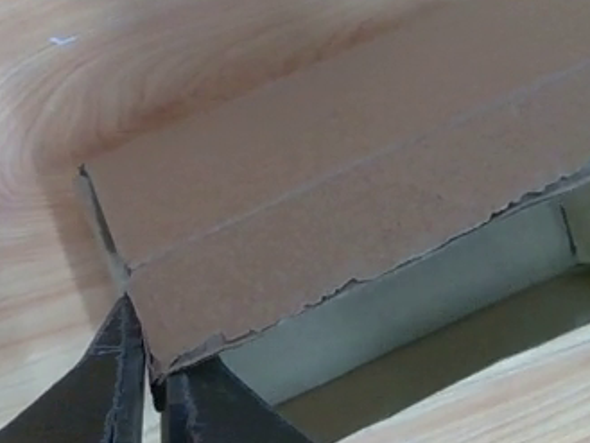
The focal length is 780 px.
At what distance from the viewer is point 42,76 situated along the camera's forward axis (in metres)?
0.21

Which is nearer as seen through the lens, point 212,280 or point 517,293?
point 212,280

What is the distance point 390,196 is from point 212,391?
0.04m

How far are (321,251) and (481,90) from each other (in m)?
0.05

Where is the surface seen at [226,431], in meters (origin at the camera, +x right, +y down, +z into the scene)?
(-0.008, 0.023, 0.086)

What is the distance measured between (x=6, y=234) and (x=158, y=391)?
0.13 metres

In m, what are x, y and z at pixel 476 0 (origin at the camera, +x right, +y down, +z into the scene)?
(0.051, -0.064, 0.236)

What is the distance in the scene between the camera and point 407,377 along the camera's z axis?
25.2 centimetres

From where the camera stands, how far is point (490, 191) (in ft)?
0.40

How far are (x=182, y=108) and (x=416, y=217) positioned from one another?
118 millimetres

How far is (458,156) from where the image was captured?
132 millimetres

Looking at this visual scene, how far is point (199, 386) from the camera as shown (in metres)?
0.10

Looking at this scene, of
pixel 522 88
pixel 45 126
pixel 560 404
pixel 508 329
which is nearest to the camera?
pixel 522 88

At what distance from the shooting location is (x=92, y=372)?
0.337 ft

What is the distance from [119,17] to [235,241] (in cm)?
11.3

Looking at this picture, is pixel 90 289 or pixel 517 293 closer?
pixel 90 289

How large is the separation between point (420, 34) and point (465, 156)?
0.304 ft

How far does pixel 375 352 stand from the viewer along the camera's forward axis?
0.25 m

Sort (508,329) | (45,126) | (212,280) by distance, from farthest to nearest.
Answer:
(508,329) > (45,126) > (212,280)

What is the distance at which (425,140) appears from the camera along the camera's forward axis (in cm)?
13.8

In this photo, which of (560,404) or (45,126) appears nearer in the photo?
(45,126)

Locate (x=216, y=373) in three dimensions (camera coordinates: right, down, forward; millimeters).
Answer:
(-11, 21, 106)

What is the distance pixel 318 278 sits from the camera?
113mm
